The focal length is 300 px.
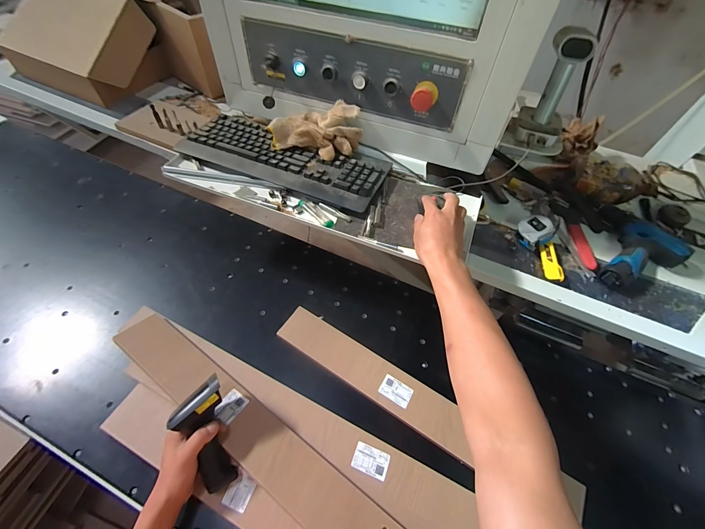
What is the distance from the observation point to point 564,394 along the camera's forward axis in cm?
63.0

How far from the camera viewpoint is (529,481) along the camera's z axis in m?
0.278

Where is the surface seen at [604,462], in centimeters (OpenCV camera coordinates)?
(46.8, 36.8, 56.7)

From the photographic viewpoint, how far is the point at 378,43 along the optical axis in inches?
21.21

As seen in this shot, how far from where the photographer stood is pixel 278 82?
0.662 m

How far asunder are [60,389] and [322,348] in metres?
0.514

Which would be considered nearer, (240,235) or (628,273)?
(628,273)

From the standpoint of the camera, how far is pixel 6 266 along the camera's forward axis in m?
0.765

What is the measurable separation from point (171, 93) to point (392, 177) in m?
0.778

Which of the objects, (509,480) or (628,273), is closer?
(509,480)

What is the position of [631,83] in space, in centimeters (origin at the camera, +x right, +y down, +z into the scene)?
(167.7, -108.9, 183.4)

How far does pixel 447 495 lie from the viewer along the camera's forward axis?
0.508 metres

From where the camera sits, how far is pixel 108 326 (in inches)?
26.37

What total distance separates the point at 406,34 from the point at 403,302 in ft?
1.750

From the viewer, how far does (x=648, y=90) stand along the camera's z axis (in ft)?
5.983

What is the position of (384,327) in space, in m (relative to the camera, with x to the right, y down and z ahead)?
(0.073, 0.145, 0.697)

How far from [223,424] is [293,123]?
58.6 centimetres

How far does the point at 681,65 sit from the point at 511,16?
7.037 feet

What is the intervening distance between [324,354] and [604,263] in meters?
0.628

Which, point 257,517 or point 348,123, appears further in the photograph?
point 348,123

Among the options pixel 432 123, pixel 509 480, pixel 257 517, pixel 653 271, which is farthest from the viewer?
pixel 653 271

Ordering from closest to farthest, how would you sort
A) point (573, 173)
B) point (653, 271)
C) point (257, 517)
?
point (257, 517), point (653, 271), point (573, 173)

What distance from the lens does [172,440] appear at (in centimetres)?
47.6
